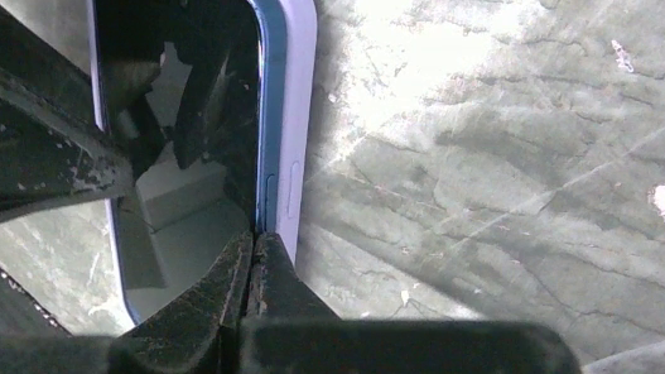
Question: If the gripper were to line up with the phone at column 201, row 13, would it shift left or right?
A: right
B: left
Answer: B

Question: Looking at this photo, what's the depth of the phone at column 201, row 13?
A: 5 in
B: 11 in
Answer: A

